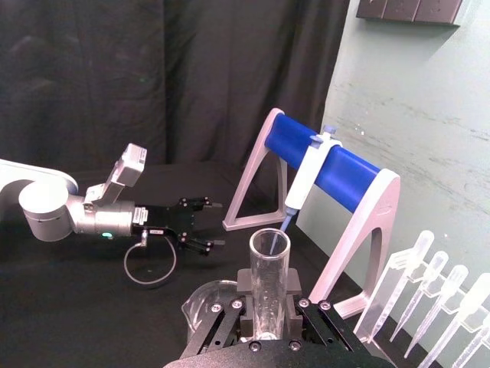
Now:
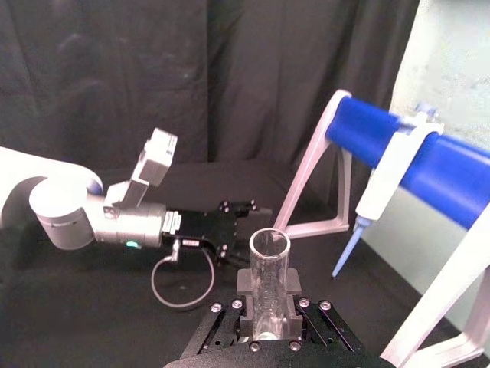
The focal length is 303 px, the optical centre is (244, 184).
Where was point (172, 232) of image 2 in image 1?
[141, 223]
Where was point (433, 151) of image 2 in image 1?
[336, 160]
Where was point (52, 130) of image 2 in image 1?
[15, 135]
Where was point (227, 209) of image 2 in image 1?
[185, 204]
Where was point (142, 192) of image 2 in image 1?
[118, 191]
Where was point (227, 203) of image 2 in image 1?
[185, 199]
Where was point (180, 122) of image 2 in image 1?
[140, 128]
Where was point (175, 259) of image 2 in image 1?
[144, 245]
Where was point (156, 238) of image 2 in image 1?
[128, 228]
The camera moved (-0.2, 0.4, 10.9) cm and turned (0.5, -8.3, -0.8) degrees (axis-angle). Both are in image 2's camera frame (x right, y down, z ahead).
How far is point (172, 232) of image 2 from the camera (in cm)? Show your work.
Match in image 1: (141, 223)
Lens distortion: small
With the camera's turn undone = (141, 223) rotated by (-0.5, 8.3, 0.8) degrees = (187, 223)
Shift in x = 187 - 172 = 15 px
Pixels from centre = 187 - 244 = -57 px
Depth = (focal length * move right - pixels from centre * move ahead) / shift = (303 * (-0.2) - (-57) * 10.9) / 15 = (-60.6 - (-621.3)) / 15 = 560.7 / 15 = 37.4 cm
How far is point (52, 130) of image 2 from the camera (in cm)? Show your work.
Match in image 1: (15, 135)
Lens distortion: small
With the camera's turn undone = (15, 135) rotated by (-0.5, 8.3, 0.8) degrees = (78, 139)
Shift in x = 78 - 52 = 26 px
Pixels from centre = 78 - 244 = -166 px
Depth = (focal length * move right - pixels from centre * move ahead) / shift = (303 * (-0.2) - (-166) * 10.9) / 26 = (-60.6 - (-1809.4)) / 26 = 1748.8 / 26 = 67.3 cm
